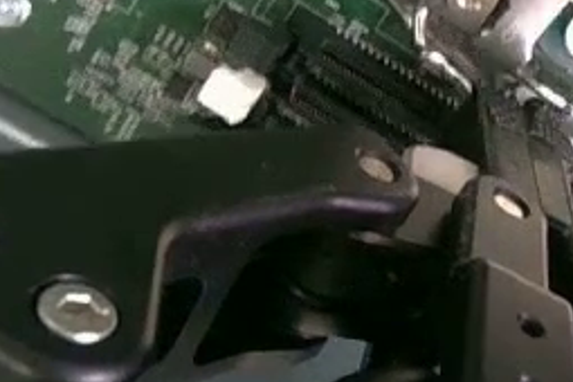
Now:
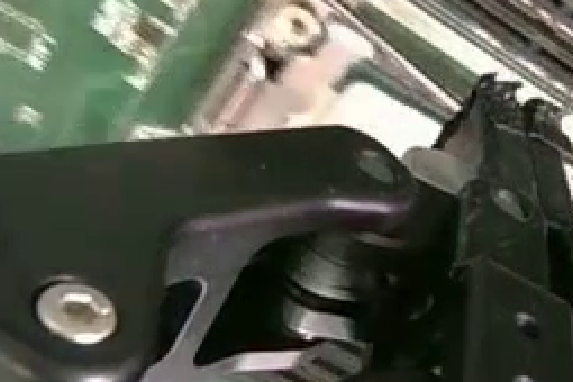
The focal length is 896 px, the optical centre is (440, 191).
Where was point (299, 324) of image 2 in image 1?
moved
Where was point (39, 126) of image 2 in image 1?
out of view
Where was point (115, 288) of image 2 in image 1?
on the gripper
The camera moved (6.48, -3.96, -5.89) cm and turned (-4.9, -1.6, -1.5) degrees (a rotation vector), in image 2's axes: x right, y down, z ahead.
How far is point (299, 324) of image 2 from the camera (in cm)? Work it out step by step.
Same point in image 1: it moved, so can't triangulate
Depth ~ 10.8 cm
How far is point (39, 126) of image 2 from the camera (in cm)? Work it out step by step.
Same point in image 1: out of view, so can't triangulate
Depth ~ 20.6 cm
